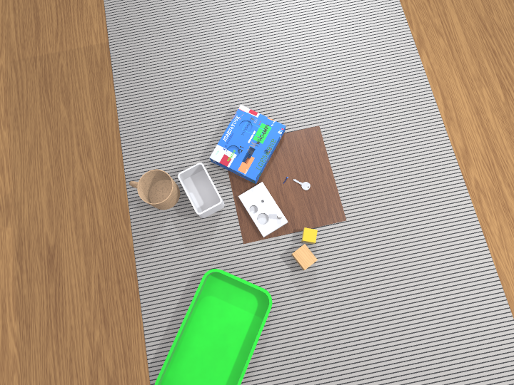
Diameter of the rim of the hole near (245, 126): 37mm
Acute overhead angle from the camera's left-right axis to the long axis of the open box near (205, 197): 61 degrees
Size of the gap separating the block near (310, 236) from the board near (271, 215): 45mm
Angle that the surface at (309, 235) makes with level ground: 0 degrees
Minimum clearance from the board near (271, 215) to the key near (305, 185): 78mm
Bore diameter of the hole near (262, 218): 32mm
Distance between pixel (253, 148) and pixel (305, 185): 176mm
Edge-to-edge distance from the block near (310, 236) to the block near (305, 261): 8mm
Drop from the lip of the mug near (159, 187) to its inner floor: 82mm
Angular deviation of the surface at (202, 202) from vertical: 90 degrees
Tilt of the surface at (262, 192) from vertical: 90 degrees
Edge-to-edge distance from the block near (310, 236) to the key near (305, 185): 110mm
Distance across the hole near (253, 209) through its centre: 23mm
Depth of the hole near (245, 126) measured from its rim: 4mm
